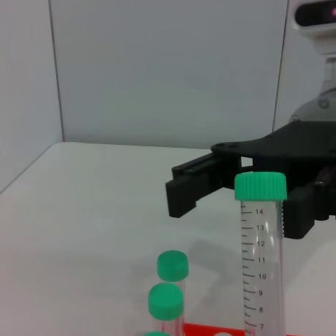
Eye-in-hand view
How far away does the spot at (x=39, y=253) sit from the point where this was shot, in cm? 48.3 cm
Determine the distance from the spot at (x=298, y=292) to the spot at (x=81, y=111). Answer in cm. 50.0 cm
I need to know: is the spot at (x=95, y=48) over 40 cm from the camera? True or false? True
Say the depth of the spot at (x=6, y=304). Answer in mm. 408 mm
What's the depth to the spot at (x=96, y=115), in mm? 779 mm
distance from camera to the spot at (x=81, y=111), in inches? 30.7 in
